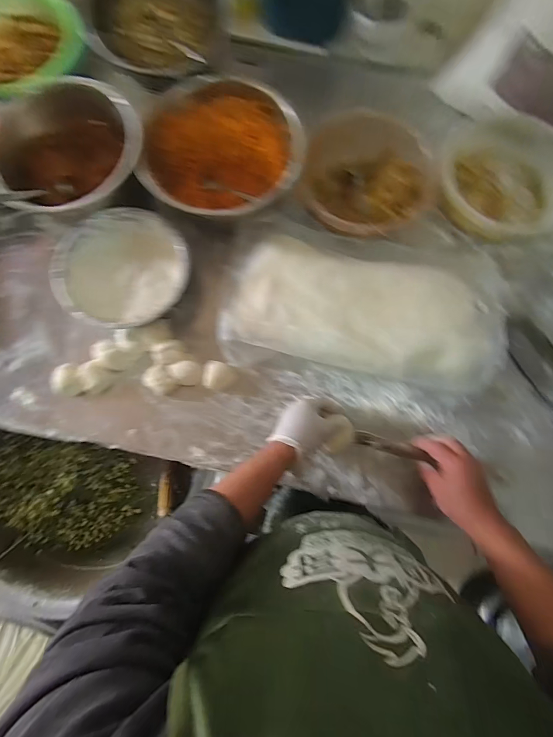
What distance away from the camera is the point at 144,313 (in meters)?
0.625

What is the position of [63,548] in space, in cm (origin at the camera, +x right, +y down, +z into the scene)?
(-53.9, 45.7, 88.9)

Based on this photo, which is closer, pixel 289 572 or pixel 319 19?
pixel 289 572

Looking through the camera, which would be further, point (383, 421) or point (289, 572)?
point (383, 421)

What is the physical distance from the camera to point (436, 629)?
0.263m

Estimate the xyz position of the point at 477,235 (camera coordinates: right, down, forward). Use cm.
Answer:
(36.1, -24.0, 63.0)

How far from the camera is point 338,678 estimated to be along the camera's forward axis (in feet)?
0.703

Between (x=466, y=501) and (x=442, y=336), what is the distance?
0.267 metres

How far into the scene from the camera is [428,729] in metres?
0.184

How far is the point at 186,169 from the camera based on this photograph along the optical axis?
711 mm

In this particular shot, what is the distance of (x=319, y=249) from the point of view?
66.4 cm

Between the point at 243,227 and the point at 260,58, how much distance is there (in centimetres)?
50.8

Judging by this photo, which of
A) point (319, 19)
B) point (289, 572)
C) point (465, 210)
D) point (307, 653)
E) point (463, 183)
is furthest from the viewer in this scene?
point (319, 19)

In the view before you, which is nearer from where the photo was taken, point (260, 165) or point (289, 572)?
point (289, 572)

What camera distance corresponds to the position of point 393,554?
352mm

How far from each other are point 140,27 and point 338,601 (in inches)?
36.61

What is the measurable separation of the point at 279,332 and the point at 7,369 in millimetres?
510

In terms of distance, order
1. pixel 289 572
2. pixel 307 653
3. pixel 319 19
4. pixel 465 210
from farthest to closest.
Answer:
pixel 319 19
pixel 465 210
pixel 289 572
pixel 307 653

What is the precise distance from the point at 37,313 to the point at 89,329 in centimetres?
11.6

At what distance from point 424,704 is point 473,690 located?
0.146ft

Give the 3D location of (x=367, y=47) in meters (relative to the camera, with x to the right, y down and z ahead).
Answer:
(0.194, -0.684, 0.748)

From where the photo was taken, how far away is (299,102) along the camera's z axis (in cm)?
94.3

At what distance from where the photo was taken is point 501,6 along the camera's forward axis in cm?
63.9
